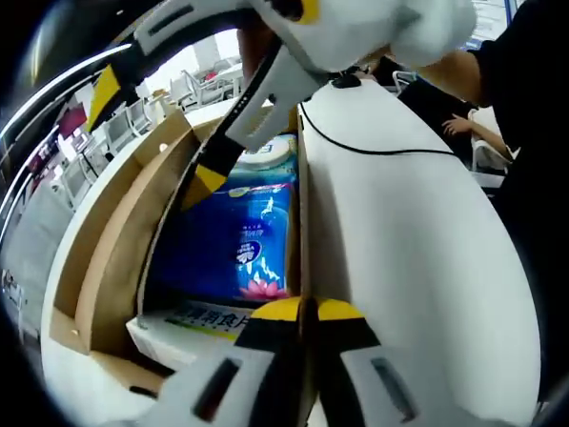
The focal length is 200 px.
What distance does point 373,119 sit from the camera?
1.120 feet

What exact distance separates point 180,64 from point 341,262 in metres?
5.152

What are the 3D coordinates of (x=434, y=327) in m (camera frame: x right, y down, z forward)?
(0.121, 0.097, 0.112)

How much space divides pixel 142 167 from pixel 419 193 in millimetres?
449

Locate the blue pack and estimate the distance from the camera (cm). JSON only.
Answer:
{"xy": [236, 246], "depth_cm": 13.8}

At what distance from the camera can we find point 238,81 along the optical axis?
1830 millimetres

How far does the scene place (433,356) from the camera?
95 millimetres

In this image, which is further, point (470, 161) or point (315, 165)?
point (470, 161)

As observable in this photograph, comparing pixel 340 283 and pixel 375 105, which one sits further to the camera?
pixel 375 105

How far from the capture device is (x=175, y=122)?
0.255 metres

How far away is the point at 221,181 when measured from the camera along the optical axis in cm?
13.0

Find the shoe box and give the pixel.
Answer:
[108, 255]

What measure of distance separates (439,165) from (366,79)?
1.784 feet

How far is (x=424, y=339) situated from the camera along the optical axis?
4.26 inches

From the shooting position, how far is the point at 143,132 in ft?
8.247

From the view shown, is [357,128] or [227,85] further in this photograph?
[227,85]

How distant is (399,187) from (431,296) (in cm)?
13.9

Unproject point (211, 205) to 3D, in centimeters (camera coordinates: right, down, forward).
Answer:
(-6.4, -0.7, 16.6)

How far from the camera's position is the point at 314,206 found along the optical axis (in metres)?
0.226
